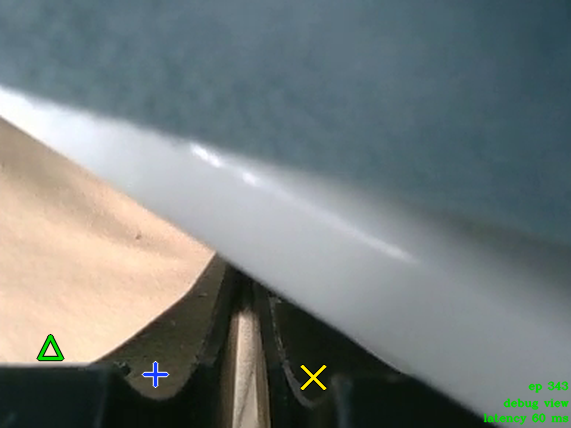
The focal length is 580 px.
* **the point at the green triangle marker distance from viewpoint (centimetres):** 23.1
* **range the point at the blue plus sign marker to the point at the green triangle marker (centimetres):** 17.9
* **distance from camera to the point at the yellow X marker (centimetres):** 7.2
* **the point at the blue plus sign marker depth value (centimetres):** 7.3
